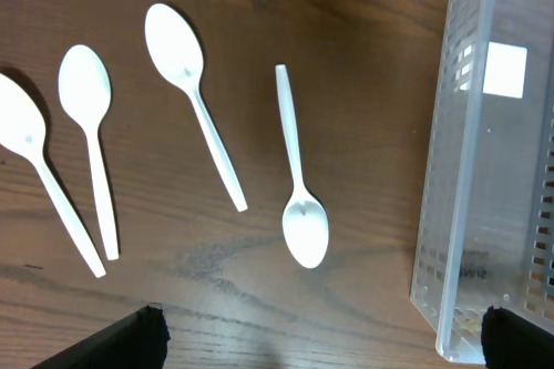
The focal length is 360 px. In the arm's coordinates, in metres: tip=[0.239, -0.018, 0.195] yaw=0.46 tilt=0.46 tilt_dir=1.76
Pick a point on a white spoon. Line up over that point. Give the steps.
White spoon: at (85, 86)
Going straight down, the gripper lands at: (286, 237)
Gap right in the image ≈ -0.155 m
Gap up in the image ≈ 0.117 m
Image right, in the arm's axes = (cos(yaw), sin(yaw)) = (cos(0.46), sin(0.46)) = (0.896, 0.444)
Image up, in the arm's axes = (-sin(yaw), cos(yaw)) = (-0.444, 0.896)
Move = gap right × image right + gap up × image up = -0.155 × (0.896, 0.444) + 0.117 × (-0.444, 0.896) = (-0.191, 0.036) m
Target = tip + move = (0.239, -0.018) + (-0.191, 0.036) = (0.048, 0.018) m
Distance to move = √((-0.191)² + 0.036²) = 0.194 m
Lined up before moving (within 0.02 m)? 0.194 ≥ 0.02, so no
